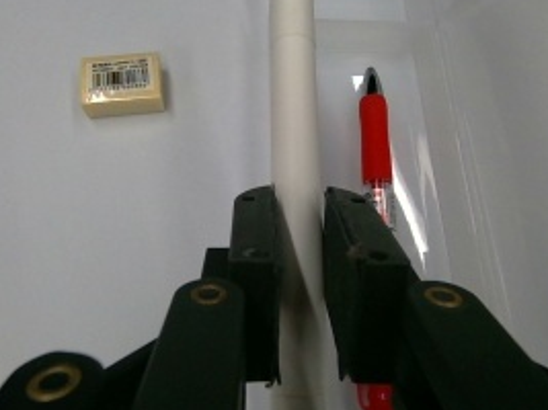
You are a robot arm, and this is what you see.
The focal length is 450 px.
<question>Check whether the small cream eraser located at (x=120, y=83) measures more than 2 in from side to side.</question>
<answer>no</answer>
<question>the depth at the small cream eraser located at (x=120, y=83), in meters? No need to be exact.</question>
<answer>0.18 m</answer>
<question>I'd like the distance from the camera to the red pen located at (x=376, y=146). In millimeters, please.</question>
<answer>176 mm</answer>
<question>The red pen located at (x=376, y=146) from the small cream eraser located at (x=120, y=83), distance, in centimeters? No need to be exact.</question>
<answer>11 cm</answer>
